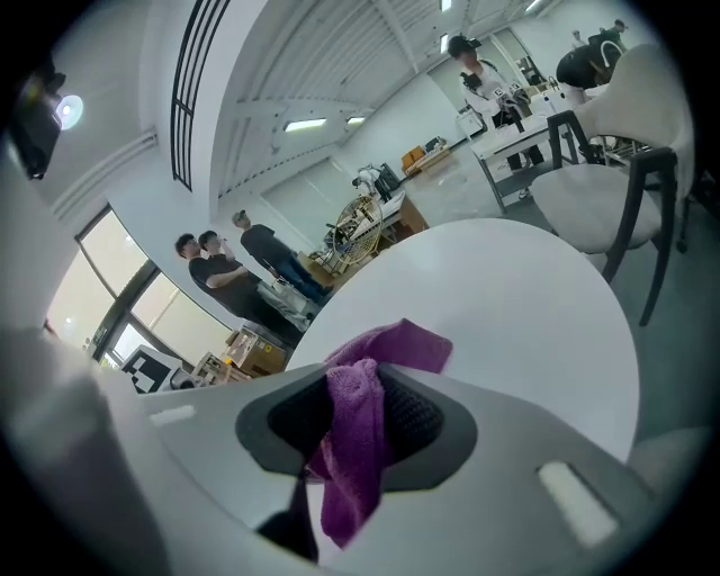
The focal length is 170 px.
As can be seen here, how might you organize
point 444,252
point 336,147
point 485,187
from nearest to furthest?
1. point 444,252
2. point 485,187
3. point 336,147

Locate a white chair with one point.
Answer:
(608, 190)

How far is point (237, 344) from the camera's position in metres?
2.14

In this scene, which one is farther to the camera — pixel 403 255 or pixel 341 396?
pixel 403 255

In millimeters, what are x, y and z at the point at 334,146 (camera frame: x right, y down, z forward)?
(-873, -4314, 4617)

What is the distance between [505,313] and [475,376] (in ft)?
0.20

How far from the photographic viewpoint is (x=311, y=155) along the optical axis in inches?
167.52

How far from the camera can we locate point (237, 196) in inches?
117.03

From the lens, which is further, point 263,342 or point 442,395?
point 263,342

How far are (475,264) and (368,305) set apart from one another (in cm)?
18.5

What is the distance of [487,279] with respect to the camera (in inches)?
6.26

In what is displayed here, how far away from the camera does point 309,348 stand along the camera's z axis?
1.129 feet

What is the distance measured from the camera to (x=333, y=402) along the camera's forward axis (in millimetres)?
85

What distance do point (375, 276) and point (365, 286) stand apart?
0.100 ft

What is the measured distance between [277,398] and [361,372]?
5.0 cm

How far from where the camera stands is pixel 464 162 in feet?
9.50

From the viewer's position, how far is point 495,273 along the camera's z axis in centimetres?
15.5

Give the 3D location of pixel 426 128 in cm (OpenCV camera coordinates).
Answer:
(182.5, -424.8, 363.4)
